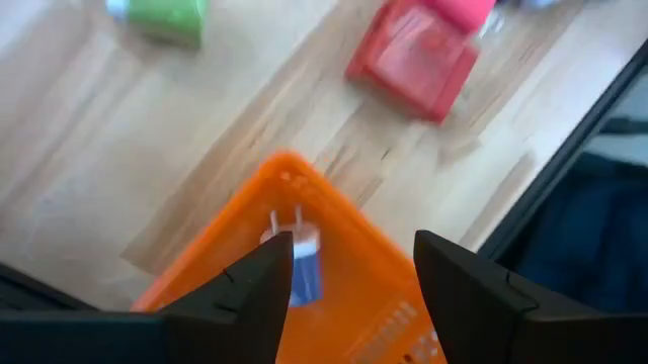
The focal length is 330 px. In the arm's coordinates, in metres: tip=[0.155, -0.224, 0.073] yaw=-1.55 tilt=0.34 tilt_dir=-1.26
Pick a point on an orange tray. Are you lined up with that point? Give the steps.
Orange tray: pixel (231, 242)
Going straight down, the gripper lands at: (306, 192)
Offset right in the image ≈ -0.040 m
Offset up in the image ≈ -0.024 m
Image right, in the arm's axes = (cos(yaw), sin(yaw)) = (cos(-1.55), sin(-1.55)) = (0.021, -1.000)
Image up, in the arm's axes = (-sin(yaw), cos(yaw)) = (1.000, 0.021)
Move = offset right * image right + offset up * image up = -0.040 * (0.021, -1.000) + (-0.024) * (1.000, 0.021) = (-0.025, 0.039) m
Target = tip + move = (0.155, -0.224) + (-0.025, 0.039) = (0.130, -0.185) m
Distance to move = sqrt((-0.025)^2 + 0.039^2) = 0.046 m
Lined up (within 0.02 m)? 0.046 >= 0.02, so no
